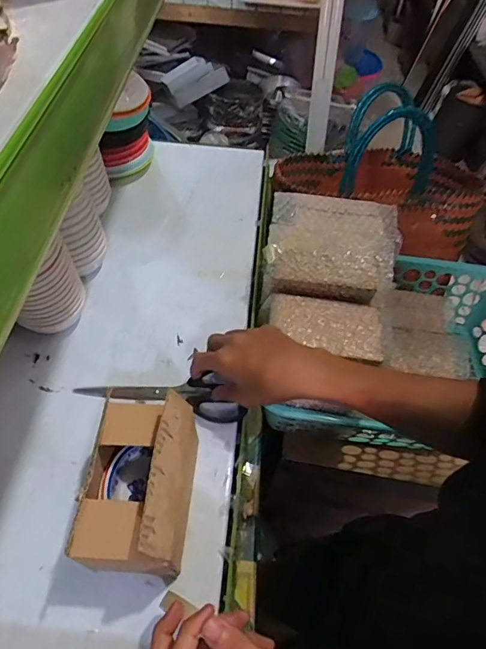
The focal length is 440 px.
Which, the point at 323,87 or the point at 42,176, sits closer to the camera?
the point at 42,176

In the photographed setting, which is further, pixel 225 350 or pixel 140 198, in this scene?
pixel 140 198

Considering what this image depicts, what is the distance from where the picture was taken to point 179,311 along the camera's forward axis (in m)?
0.580

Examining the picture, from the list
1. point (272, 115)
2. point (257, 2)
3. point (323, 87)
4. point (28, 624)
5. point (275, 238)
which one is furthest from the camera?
point (272, 115)

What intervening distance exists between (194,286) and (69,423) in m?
0.237

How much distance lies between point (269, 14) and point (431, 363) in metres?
1.773

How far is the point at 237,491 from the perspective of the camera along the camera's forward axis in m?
0.444

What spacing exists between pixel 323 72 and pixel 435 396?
26.10 inches

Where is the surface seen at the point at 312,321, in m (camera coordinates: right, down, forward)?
(0.084, -0.003, 0.532)

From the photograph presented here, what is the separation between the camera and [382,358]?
51.6 cm

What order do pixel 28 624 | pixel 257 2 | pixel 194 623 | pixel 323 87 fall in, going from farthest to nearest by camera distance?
pixel 257 2, pixel 323 87, pixel 28 624, pixel 194 623

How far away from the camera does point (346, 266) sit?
0.543 m

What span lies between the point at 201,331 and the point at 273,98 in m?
1.844

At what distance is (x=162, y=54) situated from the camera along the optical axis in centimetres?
194.6

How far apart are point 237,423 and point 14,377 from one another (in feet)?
0.883

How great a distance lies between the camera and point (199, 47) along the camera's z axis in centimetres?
216.7

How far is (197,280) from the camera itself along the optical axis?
0.614 metres

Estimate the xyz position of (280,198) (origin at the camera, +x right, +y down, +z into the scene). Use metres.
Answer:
(0.054, -0.182, 0.636)

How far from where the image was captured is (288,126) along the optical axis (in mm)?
1823

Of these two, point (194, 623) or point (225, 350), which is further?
point (225, 350)

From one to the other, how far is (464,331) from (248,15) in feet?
5.573

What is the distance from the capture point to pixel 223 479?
0.455m

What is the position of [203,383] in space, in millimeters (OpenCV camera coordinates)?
(-46, 69, 511)
